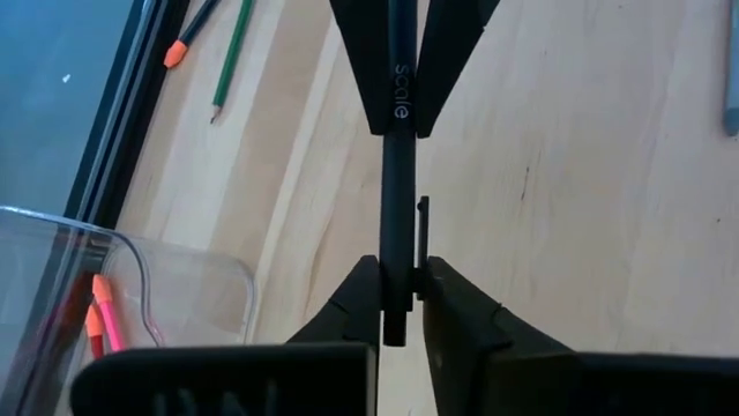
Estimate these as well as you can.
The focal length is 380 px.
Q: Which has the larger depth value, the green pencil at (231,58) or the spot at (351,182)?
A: the green pencil at (231,58)
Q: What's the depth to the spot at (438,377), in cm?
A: 8.1 cm
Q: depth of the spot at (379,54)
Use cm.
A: 9.4 cm
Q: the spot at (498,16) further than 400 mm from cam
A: no
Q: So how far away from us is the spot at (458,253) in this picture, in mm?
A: 240 mm
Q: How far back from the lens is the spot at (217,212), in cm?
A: 29.4 cm
